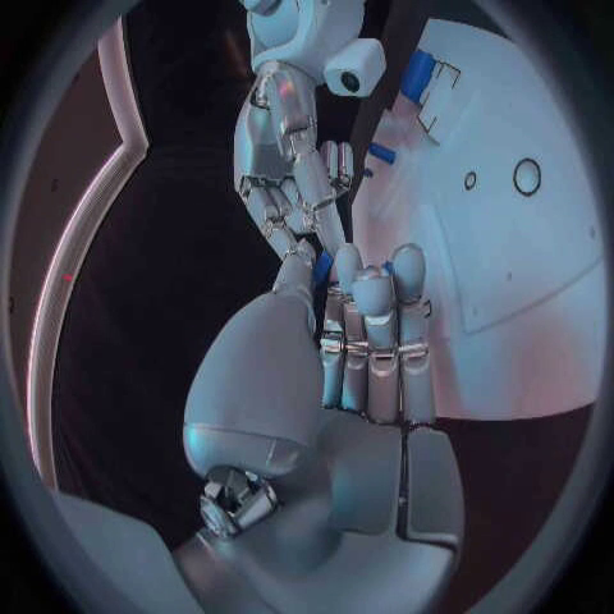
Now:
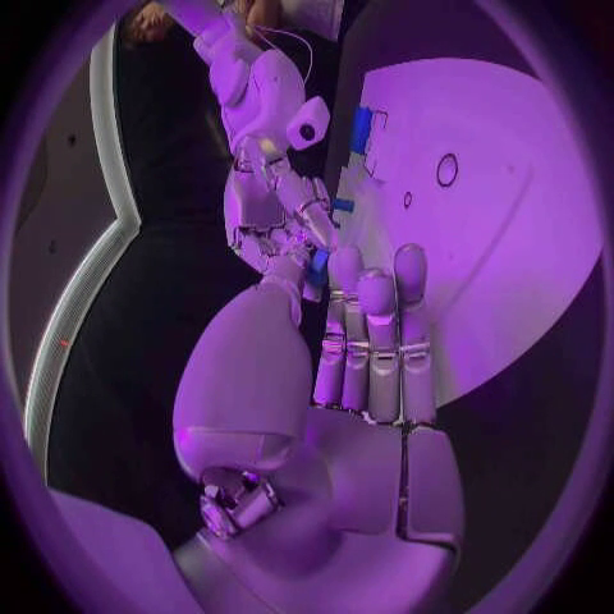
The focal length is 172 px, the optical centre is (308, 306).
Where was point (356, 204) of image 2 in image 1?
[398, 157]
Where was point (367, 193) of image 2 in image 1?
[416, 151]
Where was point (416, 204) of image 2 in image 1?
[481, 191]
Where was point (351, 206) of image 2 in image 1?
[391, 157]
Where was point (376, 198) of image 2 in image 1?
[426, 161]
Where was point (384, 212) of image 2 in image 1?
[435, 181]
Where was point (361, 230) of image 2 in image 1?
[400, 189]
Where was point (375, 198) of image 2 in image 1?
[425, 160]
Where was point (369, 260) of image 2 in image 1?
[405, 226]
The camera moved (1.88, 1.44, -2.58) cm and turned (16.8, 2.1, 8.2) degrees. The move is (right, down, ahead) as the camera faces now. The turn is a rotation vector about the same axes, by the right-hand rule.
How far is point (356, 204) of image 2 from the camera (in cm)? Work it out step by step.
In image 1: (398, 157)
Lens distortion: too large to triangulate
Depth by eye ~ 26.7 cm
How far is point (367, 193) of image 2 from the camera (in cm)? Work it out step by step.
In image 1: (416, 151)
Lens distortion: too large to triangulate
Depth by eye ~ 22.9 cm
